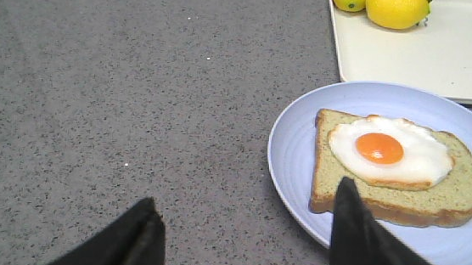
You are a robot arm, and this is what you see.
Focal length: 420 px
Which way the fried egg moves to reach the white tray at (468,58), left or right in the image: right.
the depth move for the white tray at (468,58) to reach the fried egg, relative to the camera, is closer
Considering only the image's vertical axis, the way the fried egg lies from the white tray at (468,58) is down.
